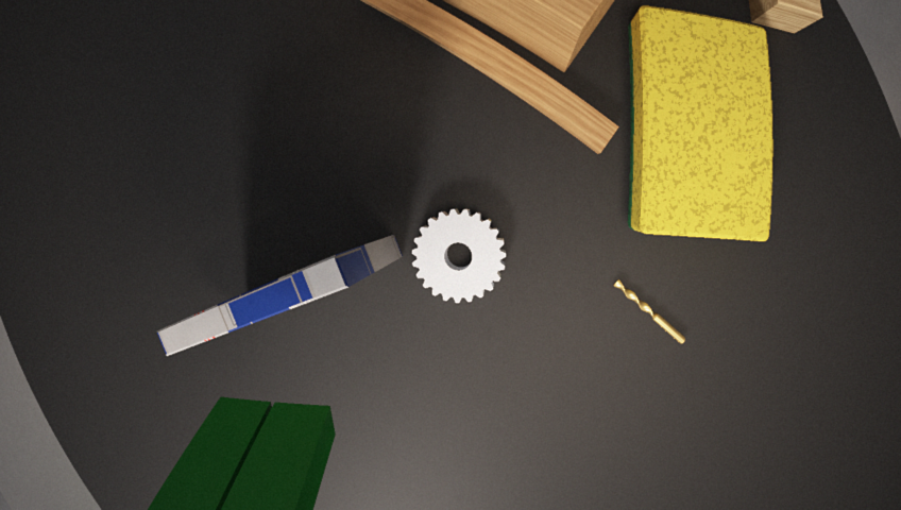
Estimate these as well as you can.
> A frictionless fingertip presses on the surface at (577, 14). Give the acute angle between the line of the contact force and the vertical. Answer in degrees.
0°
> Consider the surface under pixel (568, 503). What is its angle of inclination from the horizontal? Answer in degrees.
0°
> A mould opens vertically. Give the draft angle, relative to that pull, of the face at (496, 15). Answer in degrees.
0°
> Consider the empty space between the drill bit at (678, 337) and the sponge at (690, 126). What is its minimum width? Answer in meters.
0.027 m
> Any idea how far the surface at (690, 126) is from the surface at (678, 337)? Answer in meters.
0.113 m
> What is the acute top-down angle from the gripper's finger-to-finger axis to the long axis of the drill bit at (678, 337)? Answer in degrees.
38°
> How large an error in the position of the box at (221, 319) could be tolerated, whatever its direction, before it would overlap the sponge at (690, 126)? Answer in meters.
0.121 m
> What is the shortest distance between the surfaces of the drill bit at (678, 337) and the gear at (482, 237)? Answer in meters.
0.059 m
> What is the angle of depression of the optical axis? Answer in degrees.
79°
